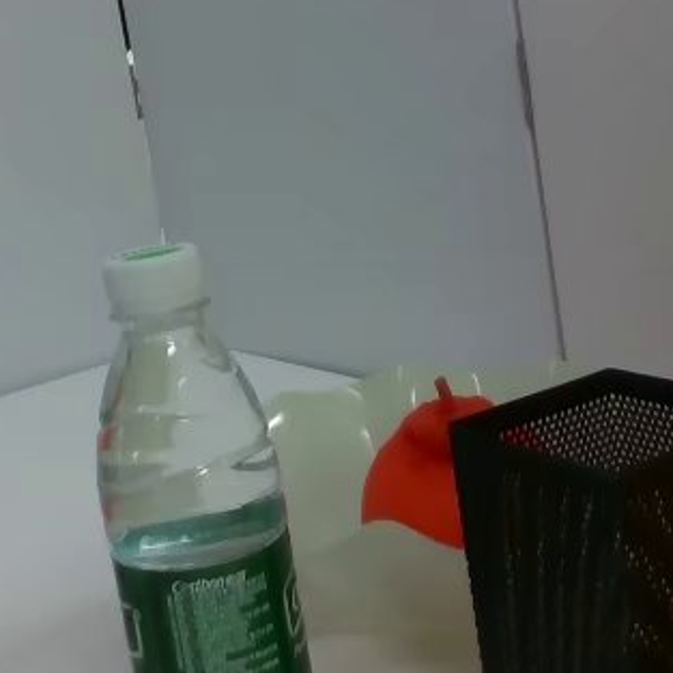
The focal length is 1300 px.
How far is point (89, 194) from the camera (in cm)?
101.6
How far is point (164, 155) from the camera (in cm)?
102.0
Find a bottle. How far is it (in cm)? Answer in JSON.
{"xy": [192, 555], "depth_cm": 40.7}
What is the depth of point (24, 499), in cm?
74.7
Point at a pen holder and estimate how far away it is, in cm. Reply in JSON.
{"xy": [613, 555], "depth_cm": 35.8}
